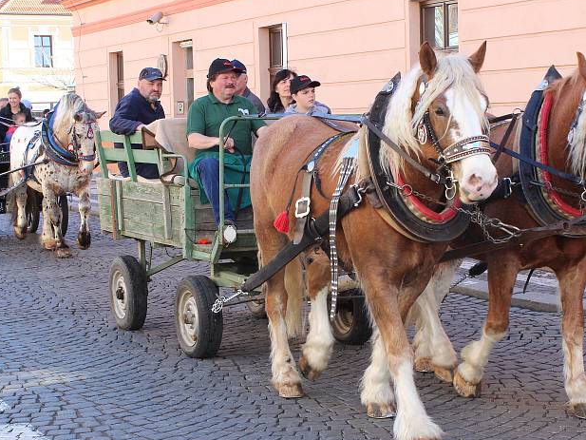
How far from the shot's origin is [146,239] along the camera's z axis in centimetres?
730

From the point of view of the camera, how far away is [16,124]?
1396 cm

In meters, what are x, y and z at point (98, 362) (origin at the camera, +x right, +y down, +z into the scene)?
(-1.26, 0.92, 6.54)

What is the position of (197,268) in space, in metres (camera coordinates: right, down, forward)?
(-0.96, 0.49, 10.09)

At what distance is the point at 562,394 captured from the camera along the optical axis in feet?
18.0

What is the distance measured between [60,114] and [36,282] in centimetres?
264

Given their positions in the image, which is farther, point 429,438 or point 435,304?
point 435,304

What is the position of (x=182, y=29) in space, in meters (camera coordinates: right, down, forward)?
(-2.15, -3.71, 19.64)

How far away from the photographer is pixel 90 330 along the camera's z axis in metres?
7.55

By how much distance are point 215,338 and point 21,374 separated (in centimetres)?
121

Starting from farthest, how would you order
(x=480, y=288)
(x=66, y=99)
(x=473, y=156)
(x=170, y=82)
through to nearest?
(x=170, y=82)
(x=66, y=99)
(x=480, y=288)
(x=473, y=156)

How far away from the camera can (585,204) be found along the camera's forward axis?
488cm

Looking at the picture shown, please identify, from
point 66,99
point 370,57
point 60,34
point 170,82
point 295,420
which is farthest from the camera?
point 60,34

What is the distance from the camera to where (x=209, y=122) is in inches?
269

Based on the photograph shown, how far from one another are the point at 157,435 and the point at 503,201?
212cm

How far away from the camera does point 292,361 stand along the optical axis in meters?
5.69

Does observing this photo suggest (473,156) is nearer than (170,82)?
Yes

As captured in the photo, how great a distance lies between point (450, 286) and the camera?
627 cm

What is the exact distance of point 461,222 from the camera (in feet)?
15.4

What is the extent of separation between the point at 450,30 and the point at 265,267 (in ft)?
29.0

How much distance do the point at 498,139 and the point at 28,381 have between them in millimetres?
3103

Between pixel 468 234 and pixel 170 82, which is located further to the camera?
pixel 170 82

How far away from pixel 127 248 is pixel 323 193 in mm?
6973
